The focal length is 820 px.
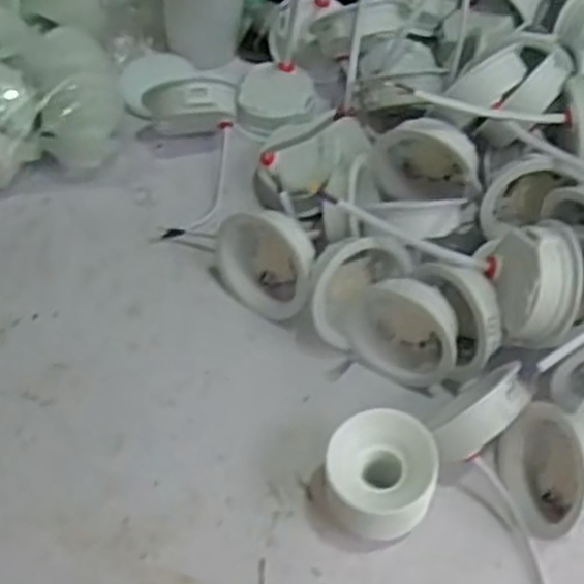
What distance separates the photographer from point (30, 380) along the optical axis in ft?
1.69

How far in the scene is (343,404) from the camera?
50.2 centimetres

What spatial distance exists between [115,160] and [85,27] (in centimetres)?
10.4

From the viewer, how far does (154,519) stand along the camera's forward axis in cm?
46.2

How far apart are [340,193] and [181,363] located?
14.6 cm

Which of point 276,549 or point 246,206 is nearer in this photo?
point 276,549

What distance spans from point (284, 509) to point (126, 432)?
10.8cm

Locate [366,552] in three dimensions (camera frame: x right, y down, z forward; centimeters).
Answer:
(4.1, 14.4, 44.4)

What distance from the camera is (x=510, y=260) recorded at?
1.537 ft

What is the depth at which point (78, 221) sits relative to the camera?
58.6 centimetres

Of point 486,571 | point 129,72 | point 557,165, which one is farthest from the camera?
point 129,72

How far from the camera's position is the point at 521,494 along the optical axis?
0.46 m

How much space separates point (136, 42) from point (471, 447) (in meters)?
0.43

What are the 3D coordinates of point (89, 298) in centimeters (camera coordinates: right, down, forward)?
(-13.6, 0.4, 55.1)

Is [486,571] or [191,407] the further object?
[191,407]

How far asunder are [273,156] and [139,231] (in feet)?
0.35

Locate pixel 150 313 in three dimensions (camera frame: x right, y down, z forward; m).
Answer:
(-0.094, 0.015, 0.543)

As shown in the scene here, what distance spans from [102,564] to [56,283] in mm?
201

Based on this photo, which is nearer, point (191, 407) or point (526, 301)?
point (526, 301)

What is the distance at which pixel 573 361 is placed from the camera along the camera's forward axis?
45.3 cm

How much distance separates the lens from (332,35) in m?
0.60

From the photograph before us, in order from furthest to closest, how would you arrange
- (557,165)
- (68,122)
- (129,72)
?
(129,72) → (68,122) → (557,165)

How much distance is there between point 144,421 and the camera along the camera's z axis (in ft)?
1.62
